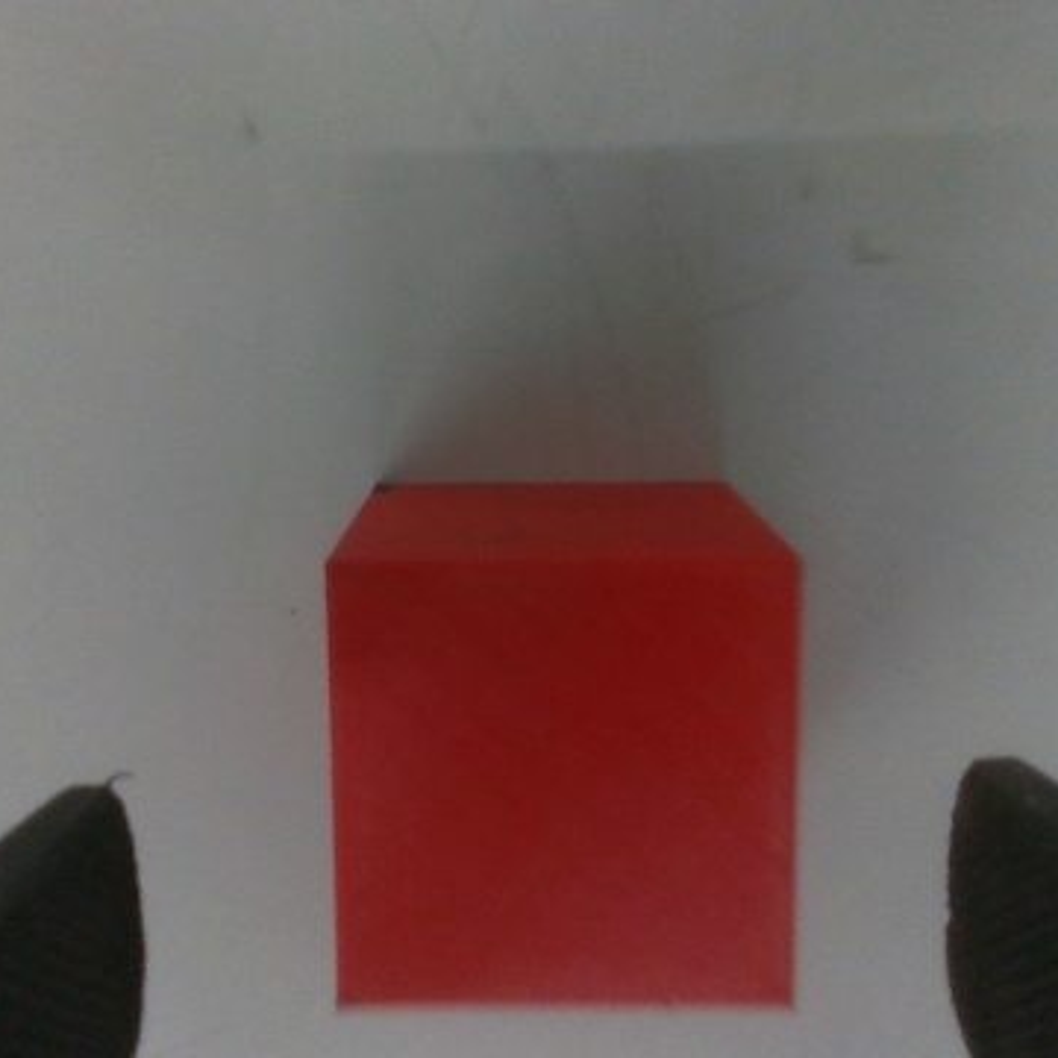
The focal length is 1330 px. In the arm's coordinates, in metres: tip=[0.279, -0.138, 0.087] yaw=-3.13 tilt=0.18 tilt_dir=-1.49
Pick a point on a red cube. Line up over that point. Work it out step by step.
Red cube: pixel (562, 745)
Going straight down, the gripper lands at: (556, 819)
Error right in the picture ≈ 0.000 m
Error up in the picture ≈ 0.007 m
Picture right, in the arm's axes = (cos(yaw), sin(yaw)) = (cos(-3.13), sin(-3.13)) = (-1.000, -0.012)
Picture up, in the arm's axes = (-sin(yaw), cos(yaw)) = (0.012, -1.000)
Move = error right * picture right + error up * picture up = 0.000 * (-1.000, -0.012) + 0.007 * (0.012, -1.000) = (0.000, -0.007) m
Target = tip + move = (0.279, -0.138) + (0.000, -0.007) = (0.279, -0.145) m
Distance to move = sqrt(0.000^2 + (-0.007)^2) = 0.007 m
Lined up already (within 0.02 m)? 0.007 < 0.02, so yes
